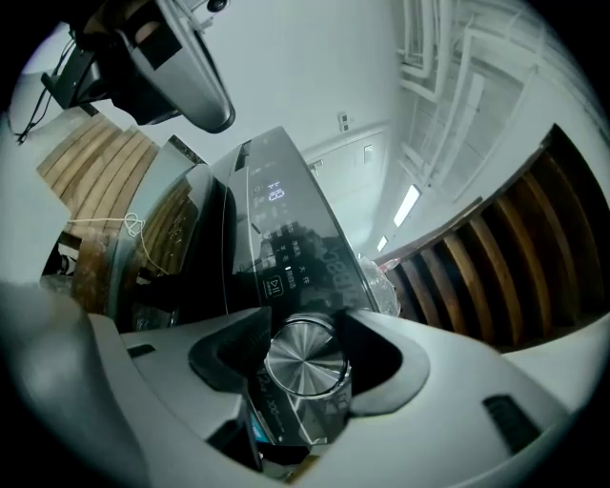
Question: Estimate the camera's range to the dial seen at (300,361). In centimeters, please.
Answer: 8.2 cm.

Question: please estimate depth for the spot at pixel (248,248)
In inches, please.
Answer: 5.8 in.

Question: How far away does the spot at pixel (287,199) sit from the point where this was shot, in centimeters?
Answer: 16.4 cm.

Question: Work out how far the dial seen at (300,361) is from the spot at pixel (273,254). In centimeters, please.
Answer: 9.3 cm.

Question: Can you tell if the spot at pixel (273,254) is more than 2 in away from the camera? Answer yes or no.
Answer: Yes.

